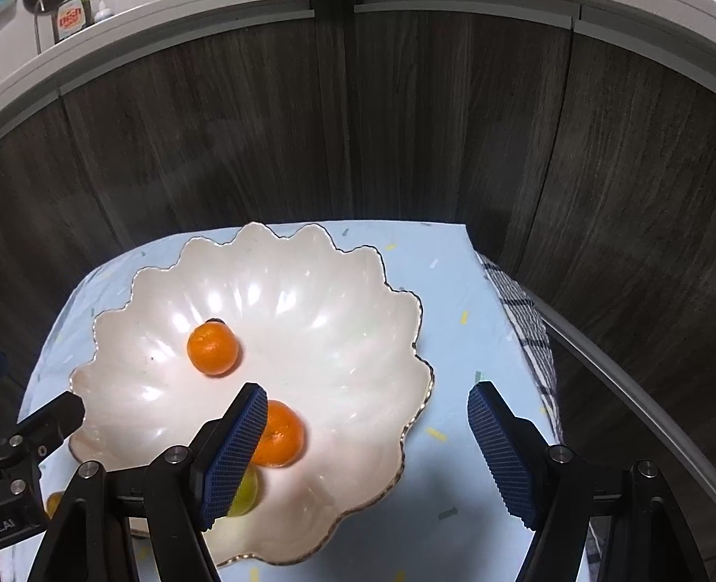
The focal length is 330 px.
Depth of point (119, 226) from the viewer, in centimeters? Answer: about 41.9 centimeters
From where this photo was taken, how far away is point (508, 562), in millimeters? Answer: about 148 millimeters
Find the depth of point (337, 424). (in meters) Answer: about 0.231 meters
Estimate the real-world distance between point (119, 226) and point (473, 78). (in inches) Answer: about 21.0 inches
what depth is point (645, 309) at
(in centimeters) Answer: about 23.8 centimeters
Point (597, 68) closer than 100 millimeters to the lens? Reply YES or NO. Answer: NO
